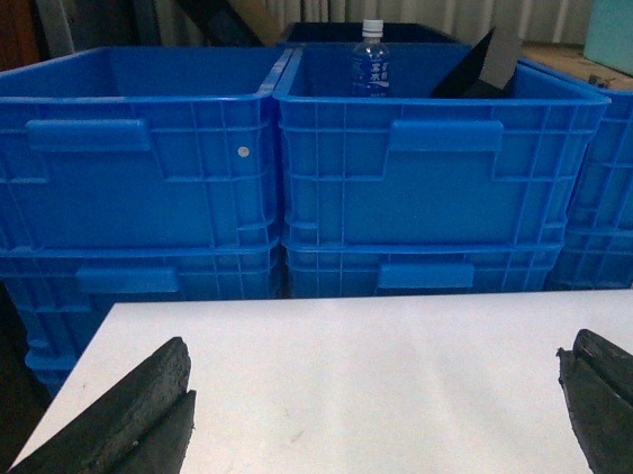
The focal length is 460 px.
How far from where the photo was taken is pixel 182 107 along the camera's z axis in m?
0.406

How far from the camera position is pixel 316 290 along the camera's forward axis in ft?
1.687

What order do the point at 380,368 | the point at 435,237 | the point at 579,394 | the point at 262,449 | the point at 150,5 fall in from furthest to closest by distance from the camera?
the point at 150,5 > the point at 435,237 > the point at 380,368 > the point at 262,449 > the point at 579,394

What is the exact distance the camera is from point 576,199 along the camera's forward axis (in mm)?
505

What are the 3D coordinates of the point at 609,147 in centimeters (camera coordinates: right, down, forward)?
(31.4, -9.6, 47.1)

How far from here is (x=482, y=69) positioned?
588 mm

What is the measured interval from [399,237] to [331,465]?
9.63 inches

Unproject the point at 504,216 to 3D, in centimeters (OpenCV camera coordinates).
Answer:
(19.8, -2.2, 46.9)

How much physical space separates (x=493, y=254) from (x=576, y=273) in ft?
0.457

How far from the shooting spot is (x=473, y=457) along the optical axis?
32.0cm

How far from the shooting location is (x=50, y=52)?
80.2 centimetres

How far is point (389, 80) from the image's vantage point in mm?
794

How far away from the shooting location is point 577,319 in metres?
0.452

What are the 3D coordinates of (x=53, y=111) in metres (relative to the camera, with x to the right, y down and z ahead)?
(-0.229, -0.109, 0.409)

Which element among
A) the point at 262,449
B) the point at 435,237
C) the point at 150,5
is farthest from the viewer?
the point at 150,5

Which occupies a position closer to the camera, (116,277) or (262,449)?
(262,449)

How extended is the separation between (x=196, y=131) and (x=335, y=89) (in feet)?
1.417

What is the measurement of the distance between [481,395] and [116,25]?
0.994 metres

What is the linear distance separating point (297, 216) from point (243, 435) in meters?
0.220

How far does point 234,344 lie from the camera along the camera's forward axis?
435 millimetres

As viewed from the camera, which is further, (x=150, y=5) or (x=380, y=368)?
(x=150, y=5)

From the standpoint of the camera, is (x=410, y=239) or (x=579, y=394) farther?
(x=410, y=239)

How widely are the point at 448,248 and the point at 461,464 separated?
0.229 metres
